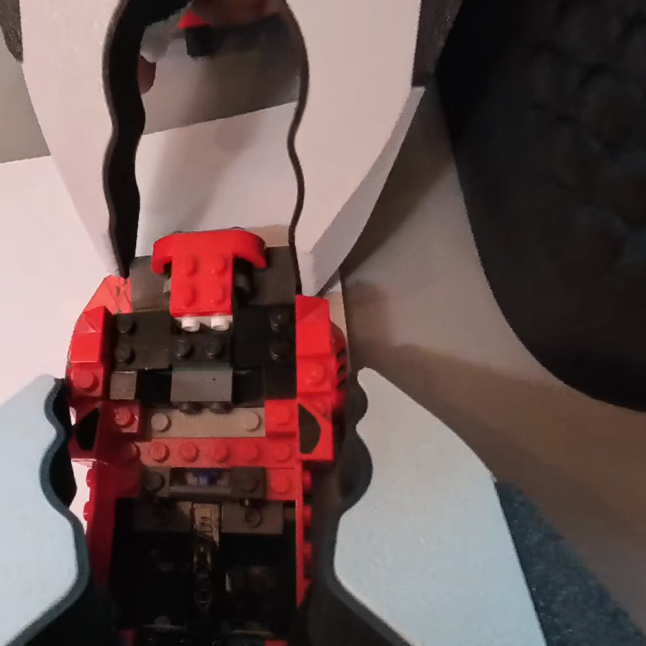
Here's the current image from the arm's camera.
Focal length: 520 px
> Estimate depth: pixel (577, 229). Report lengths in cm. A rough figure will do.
Seen from the camera, pixel (577, 229) lies at a depth of 15 cm.
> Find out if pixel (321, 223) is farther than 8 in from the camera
Nope.
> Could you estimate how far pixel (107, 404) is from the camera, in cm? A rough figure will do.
Pixel (107, 404) is at a depth of 12 cm.
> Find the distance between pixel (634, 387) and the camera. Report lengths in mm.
Pixel (634, 387) lies at roughly 145 mm from the camera.
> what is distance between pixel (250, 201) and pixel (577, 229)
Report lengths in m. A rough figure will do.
The vector from pixel (250, 201) to pixel (577, 229) has a length of 0.09 m.
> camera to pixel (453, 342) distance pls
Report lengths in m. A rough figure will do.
The camera is separated from pixel (453, 342) by 0.16 m.
